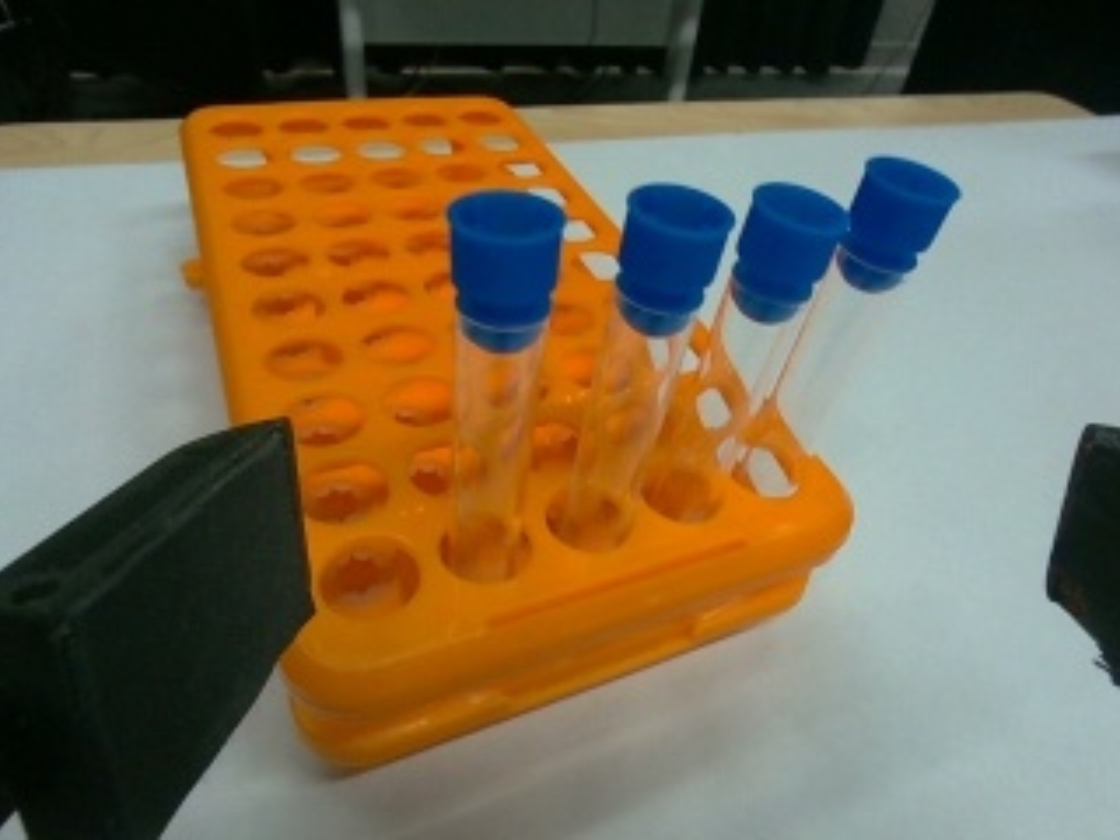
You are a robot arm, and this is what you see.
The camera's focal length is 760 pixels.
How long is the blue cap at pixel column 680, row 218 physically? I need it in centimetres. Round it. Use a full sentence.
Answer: The longest visible dimension of the blue cap at pixel column 680, row 218 is 2 centimetres.
